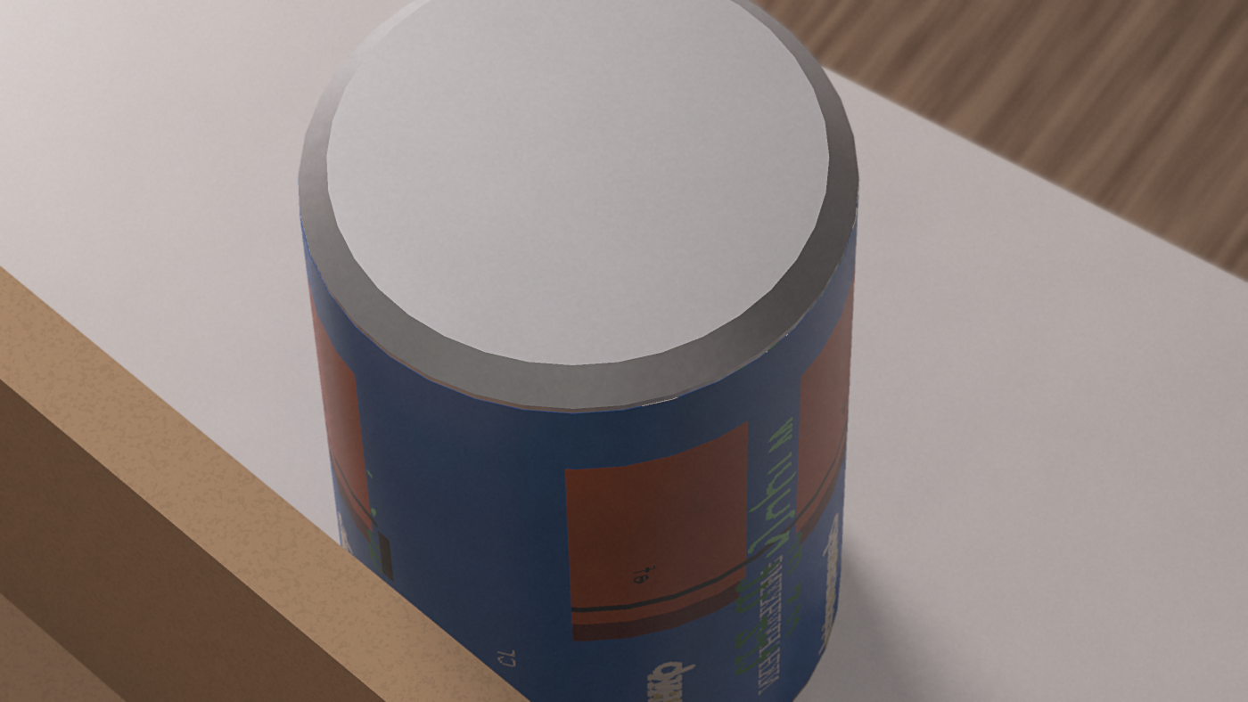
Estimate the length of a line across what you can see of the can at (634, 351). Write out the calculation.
Actual span: about 7.2 cm
Opposite edges: (316, 351), (850, 351)
Span in pixels = 850 - 316 = 534 px
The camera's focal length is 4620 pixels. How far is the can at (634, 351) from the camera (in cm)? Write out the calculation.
Distance from the camera = focal length * actual span / span in pixels = 4620 * 7.2 / 534 = 62.3 cm
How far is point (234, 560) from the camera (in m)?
0.61
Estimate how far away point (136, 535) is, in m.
0.63
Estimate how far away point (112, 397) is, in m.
0.63
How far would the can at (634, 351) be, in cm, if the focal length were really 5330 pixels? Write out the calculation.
Distance from the camera = focal length * actual span / span in pixels = 5330 * 7.2 / 534 = 71.9 cm
